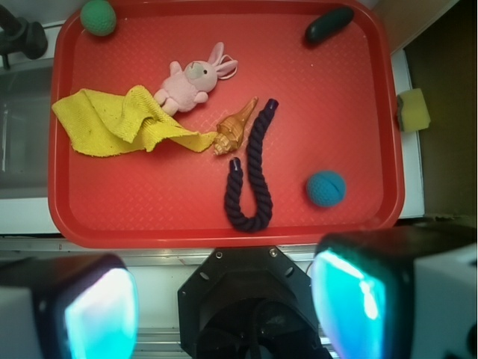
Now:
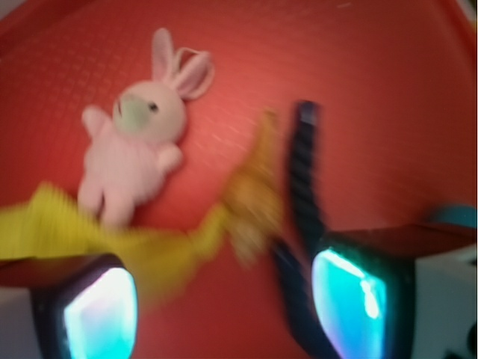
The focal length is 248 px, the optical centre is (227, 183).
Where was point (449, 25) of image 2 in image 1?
[371, 98]
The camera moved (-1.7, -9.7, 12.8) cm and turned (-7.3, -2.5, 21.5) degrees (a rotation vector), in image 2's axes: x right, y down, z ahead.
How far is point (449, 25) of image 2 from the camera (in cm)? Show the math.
In image 1: (371, 98)
Lens distortion: too large to triangulate
Depth by eye ≈ 14.4 cm
